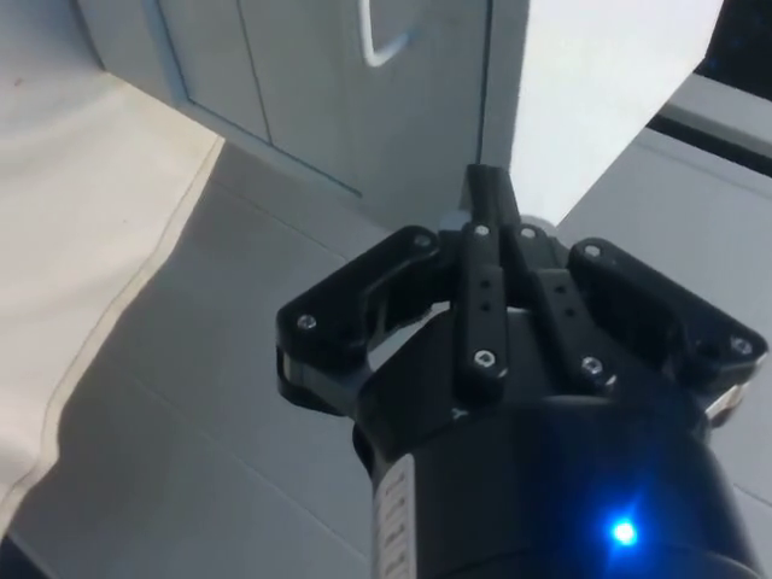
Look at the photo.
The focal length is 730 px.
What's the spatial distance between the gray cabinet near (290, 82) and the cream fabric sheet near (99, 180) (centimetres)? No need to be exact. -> 26
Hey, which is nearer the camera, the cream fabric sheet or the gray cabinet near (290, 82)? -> gray cabinet
